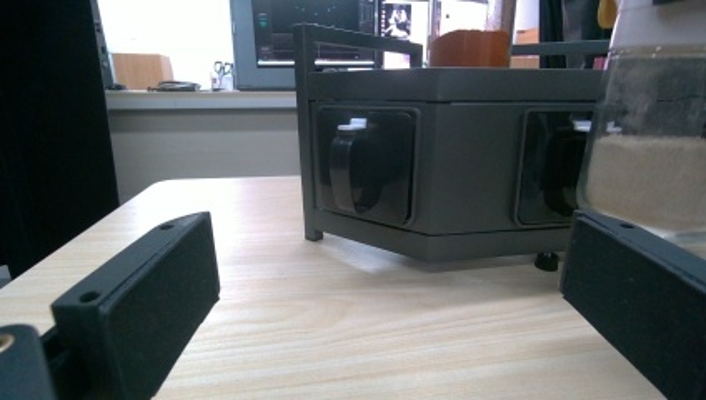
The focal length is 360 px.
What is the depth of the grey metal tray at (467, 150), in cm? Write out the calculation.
Actual size ≈ 11.0 cm
Edge pixels: (414, 256), (445, 67)
Apparent size = √((445 − 414)² + (256 − 67)²) = 192 px
Depth = focal length × actual size ÷ apparent size = 360 × 11.0 ÷ 192 = 20.6 cm
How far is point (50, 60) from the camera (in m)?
1.09
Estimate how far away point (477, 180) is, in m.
0.21
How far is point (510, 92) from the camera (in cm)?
20.2
